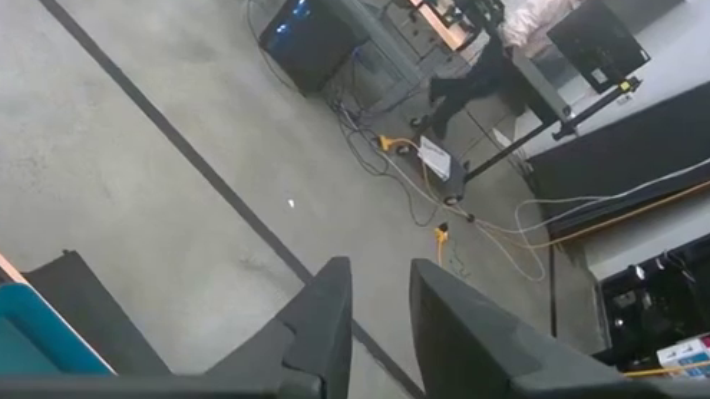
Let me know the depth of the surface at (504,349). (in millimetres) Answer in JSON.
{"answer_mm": 69}

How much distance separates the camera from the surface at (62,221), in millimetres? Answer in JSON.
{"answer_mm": 1419}

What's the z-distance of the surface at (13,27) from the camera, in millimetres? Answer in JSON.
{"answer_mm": 1666}

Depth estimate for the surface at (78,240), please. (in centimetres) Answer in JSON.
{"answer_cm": 142.6}

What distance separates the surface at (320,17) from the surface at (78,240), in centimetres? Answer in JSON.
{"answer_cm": 183.0}

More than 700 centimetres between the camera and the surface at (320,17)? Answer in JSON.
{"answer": false}

